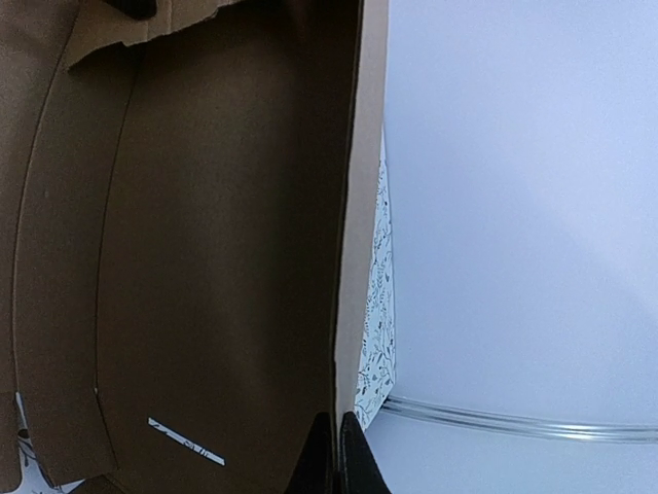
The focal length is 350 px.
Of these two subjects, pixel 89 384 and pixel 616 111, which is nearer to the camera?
pixel 89 384

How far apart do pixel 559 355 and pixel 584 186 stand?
328 mm

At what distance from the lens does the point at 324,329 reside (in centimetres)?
13.7

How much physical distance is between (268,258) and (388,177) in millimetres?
530

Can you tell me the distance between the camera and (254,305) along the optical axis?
14.8 cm

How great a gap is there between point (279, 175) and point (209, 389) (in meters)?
0.106

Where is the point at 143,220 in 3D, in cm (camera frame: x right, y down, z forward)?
(-10.4, -1.3, 17.6)

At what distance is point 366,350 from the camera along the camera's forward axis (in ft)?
1.946

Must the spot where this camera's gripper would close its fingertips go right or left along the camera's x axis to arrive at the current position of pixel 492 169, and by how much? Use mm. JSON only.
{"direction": "right", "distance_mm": 277}

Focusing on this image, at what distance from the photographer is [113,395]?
18.0 cm

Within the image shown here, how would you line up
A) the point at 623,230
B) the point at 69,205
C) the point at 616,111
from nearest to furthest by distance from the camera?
the point at 69,205
the point at 616,111
the point at 623,230

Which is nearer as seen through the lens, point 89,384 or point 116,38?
point 116,38

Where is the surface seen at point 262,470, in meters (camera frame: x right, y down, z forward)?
(-0.033, 0.108, 0.142)

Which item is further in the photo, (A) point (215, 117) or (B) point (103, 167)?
(B) point (103, 167)

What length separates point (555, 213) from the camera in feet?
1.685

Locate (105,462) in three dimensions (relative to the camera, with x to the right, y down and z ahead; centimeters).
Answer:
(-15.9, 15.3, 17.9)

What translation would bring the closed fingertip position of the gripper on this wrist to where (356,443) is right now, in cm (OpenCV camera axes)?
(0.5, -0.6, -2.0)

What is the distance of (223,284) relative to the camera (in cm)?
15.4

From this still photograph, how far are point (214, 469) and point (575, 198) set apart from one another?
61.4 cm

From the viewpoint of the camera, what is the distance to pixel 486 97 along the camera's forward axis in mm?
517

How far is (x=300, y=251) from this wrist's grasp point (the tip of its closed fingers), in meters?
0.072

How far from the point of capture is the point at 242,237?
152mm

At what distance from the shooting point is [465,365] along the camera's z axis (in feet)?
2.207

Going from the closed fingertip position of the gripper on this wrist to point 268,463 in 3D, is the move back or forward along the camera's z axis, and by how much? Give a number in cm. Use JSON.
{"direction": "forward", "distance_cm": 4.8}

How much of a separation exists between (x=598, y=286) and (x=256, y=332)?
62.5 centimetres

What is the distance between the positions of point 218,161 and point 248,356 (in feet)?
0.302

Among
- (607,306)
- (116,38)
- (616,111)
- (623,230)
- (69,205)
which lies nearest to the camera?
(116,38)
